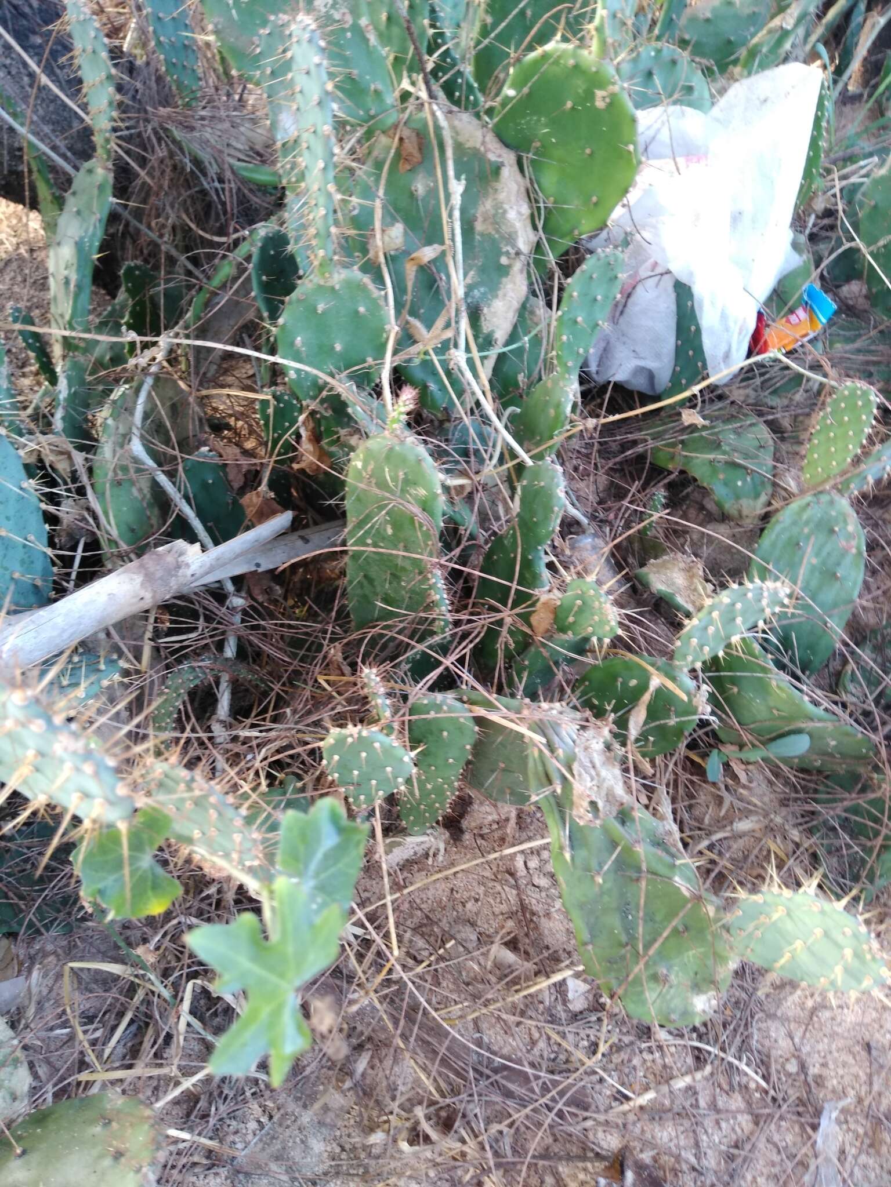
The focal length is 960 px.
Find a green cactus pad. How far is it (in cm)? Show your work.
Position in the image: (428, 240)
Edges: (423, 114), (452, 406)
Span in the image = sqrt((452 - 423)**2 + (406 - 114)**2) = 293 px
True span ~ 23.6 cm
Distance from the camera = focal length * true span / span in the image = 960 * 23.6 / 293 = 77.3 cm
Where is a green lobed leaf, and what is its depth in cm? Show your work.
Position in the image: (270, 976)
Edges: (243, 1073), (291, 881)
Span in the image = sqrt((291 - 243)**2 + (1073 - 881)**2) = 198 px
True span ~ 7.7 cm
Distance from the camera = focal length * true span / span in the image = 960 * 7.7 / 198 = 37.3 cm
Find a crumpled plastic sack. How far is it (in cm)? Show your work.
Position in the image: (707, 226)
Edges: (636, 389), (778, 66)
Span in the image = sqrt((778 - 636)**2 + (389 - 66)**2) = 353 px
True span ~ 33.0 cm
Distance from the camera = focal length * true span / span in the image = 960 * 33.0 / 353 = 89.7 cm
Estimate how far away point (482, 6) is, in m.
0.804
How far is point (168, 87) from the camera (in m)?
0.943
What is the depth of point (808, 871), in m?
0.810
